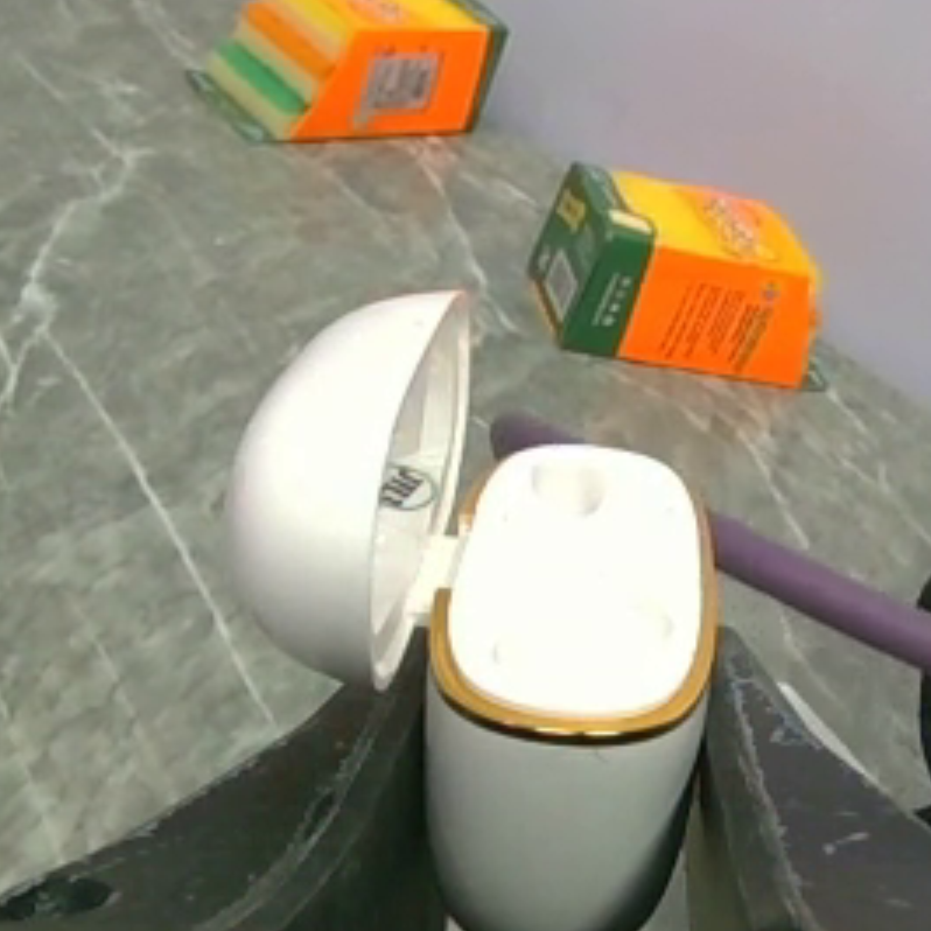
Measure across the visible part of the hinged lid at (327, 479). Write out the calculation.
True span: about 2.1 cm
Endpoints: (235, 469), (454, 494)
Span in the image = sqrt((454 - 235)^2 + (494 - 469)^2) = 220 px
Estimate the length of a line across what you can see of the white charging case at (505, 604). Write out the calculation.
True span: about 6.2 cm
Endpoints: (324, 329), (675, 861)
Span in the image = sqrt((675 - 324)^2 + (861 - 329)^2) = 637 px
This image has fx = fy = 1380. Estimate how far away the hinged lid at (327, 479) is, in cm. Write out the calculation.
Distance = focal length * true span / span in the image = 1380 * 2.1 / 220 = 13.2 cm
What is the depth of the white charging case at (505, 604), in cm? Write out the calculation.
Distance = focal length * true span / span in the image = 1380 * 6.2 / 637 = 13.4 cm
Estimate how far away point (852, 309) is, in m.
0.829
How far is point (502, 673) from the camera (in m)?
0.119
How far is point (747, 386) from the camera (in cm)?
71.4
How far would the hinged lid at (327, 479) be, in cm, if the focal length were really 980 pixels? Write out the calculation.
Distance = focal length * true span / span in the image = 980 * 2.1 / 220 = 9.4 cm
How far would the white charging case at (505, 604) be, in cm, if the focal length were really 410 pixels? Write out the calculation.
Distance = focal length * true span / span in the image = 410 * 6.2 / 637 = 4.0 cm
